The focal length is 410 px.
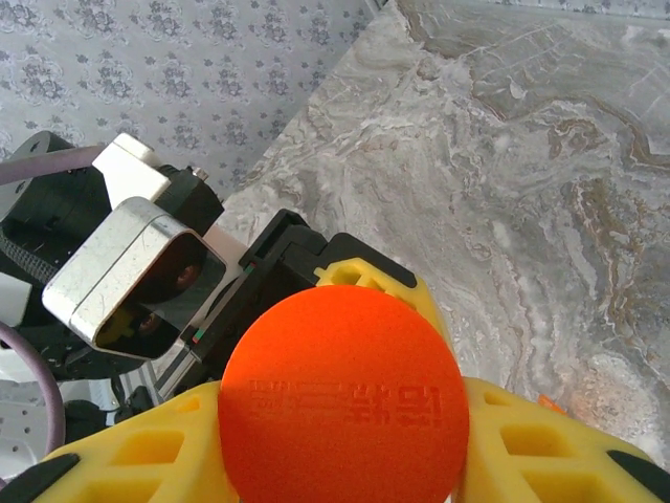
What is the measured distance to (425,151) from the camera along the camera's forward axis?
0.501 m

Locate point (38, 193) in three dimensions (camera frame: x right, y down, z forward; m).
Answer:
(-0.124, -0.024, 0.169)

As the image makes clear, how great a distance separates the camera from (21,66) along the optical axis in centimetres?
52.6

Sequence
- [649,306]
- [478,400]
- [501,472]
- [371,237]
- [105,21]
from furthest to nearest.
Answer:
1. [105,21]
2. [371,237]
3. [649,306]
4. [478,400]
5. [501,472]

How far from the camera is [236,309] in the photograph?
171mm

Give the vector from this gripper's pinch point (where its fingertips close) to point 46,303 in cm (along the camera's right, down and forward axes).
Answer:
(-8.1, -2.1, 1.9)

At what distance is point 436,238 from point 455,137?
13.2 cm

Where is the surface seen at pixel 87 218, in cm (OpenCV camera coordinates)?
(-11.2, -1.5, 18.2)

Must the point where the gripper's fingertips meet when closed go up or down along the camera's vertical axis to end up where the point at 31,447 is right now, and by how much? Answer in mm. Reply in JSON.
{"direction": "down", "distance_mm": 166}

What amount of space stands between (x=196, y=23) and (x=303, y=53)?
18.8 cm

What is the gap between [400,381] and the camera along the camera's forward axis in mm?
75

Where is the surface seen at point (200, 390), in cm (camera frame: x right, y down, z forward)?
(-2.7, 2.8, 8.1)

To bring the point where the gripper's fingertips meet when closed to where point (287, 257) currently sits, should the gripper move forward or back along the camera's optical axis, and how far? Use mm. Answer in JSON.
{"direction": "forward", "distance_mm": 78}

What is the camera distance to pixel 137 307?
0.118 m

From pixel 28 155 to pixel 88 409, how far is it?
1.410 ft

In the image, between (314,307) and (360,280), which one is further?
(360,280)

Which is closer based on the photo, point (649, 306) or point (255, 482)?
point (255, 482)

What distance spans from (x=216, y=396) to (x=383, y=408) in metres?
0.032

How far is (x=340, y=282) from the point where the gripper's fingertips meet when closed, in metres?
0.072

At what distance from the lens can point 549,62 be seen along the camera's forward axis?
453 millimetres

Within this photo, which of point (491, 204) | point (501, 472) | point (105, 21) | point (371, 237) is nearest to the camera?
point (501, 472)

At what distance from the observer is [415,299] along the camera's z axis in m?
0.153

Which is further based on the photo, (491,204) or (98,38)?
(98,38)

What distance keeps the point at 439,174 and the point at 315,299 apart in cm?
42.4

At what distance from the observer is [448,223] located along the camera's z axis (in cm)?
44.0

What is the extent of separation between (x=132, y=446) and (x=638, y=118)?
463mm

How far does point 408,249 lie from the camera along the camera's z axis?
455 millimetres
